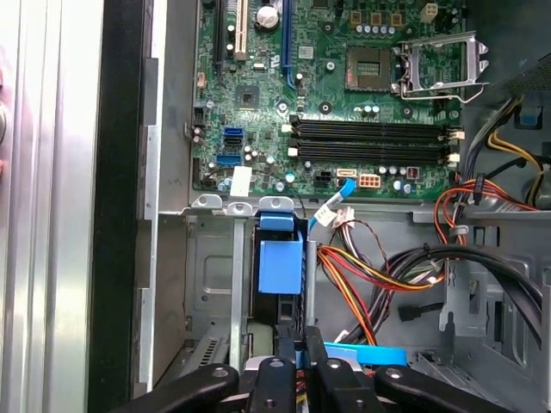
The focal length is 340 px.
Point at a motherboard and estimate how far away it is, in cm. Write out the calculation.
Position in the image: (320, 94)
Opposite edges: (194, 95), (459, 100)
Apparent span = sqrt((459 - 194)**2 + (100 - 95)**2) = 265 px
Real span ~ 24.0 cm
Distance from the camera = focal length * real span / apparent span = 340 * 24.0 / 265 = 30.8 cm
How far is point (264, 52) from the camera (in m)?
0.306
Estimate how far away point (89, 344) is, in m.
0.152
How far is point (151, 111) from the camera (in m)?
0.158
